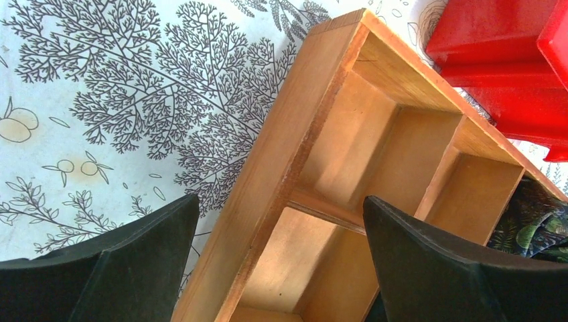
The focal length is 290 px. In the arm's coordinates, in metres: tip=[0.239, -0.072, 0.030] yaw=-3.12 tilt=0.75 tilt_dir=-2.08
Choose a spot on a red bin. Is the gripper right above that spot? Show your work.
Red bin: at (498, 46)
Where the gripper would land: (281, 200)
Offset right in the picture ≈ 0.119 m
Offset up in the picture ≈ 0.078 m
Picture right, in the arm's axes = (cos(yaw), sin(yaw)) = (cos(-3.12), sin(-3.12)) = (-1.000, -0.022)
Picture up, in the arm's axes = (-sin(yaw), cos(yaw)) = (0.022, -1.000)
Move = offset right · picture right + offset up · picture up = 0.119 · (-1.000, -0.022) + 0.078 · (0.022, -1.000) = (-0.117, -0.081) m
Target = tip + move = (0.239, -0.072) + (-0.117, -0.081) = (0.122, -0.153) m
Distance to move = √((-0.117)² + (-0.081)²) = 0.142 m
Lined up (within 0.02 m)? 0.142 ≥ 0.02, so no
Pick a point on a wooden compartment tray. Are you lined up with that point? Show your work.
Wooden compartment tray: at (373, 131)
Where the gripper would land: (281, 200)
Offset right in the picture ≈ 0.080 m
Offset up in the picture ≈ 0.028 m
Picture right, in the arm's axes = (cos(yaw), sin(yaw)) = (cos(-3.12), sin(-3.12)) = (-1.000, -0.022)
Picture up, in the arm's axes = (-sin(yaw), cos(yaw)) = (0.022, -1.000)
Move = offset right · picture right + offset up · picture up = 0.080 · (-1.000, -0.022) + 0.028 · (0.022, -1.000) = (-0.079, -0.030) m
Target = tip + move = (0.239, -0.072) + (-0.079, -0.030) = (0.160, -0.102) m
Distance to move = √((-0.079)² + (-0.030)²) = 0.085 m
Lined up (within 0.02 m)? 0.085 ≥ 0.02, so no
